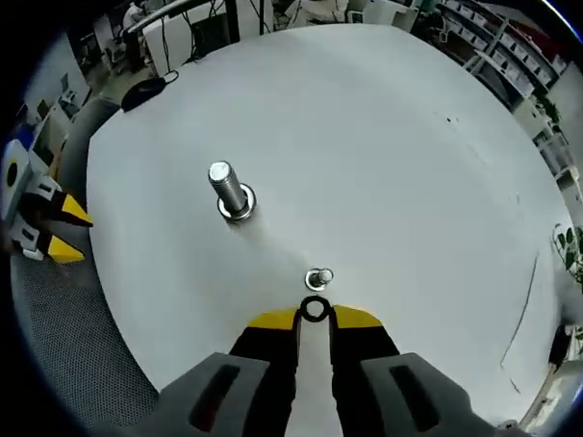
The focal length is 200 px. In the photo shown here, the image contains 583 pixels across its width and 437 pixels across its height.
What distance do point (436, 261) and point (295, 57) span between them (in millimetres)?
418

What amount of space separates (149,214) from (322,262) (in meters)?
0.198

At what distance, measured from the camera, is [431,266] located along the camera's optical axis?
0.568ft

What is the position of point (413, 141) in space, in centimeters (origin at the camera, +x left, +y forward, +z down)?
(-16.7, 23.0, -10.7)

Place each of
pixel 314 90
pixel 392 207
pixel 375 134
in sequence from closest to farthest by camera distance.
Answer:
pixel 392 207 < pixel 375 134 < pixel 314 90

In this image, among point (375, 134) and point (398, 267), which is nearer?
point (398, 267)

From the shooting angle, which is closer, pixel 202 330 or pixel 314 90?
pixel 202 330

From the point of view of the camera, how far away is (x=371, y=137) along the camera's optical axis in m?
0.229

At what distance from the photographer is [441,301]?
159mm

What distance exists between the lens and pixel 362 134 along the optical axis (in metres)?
0.230

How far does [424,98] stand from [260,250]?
15.54 inches

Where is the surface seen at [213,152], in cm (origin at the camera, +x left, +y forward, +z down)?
(9.4, 22.0, -7.8)

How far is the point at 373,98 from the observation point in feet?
0.854

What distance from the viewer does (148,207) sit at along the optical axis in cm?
19.6

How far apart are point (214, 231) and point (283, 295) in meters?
0.089

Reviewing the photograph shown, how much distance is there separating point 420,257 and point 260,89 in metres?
0.315

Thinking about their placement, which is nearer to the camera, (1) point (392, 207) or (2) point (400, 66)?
(1) point (392, 207)

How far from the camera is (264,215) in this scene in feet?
0.630

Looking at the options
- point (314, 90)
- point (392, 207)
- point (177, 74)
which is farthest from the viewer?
point (177, 74)

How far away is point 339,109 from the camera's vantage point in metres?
0.246

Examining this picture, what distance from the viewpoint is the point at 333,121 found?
0.776 ft

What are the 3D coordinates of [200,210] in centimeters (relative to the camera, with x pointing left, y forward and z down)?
(9.4, 19.4, -0.8)

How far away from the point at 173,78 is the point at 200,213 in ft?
1.161
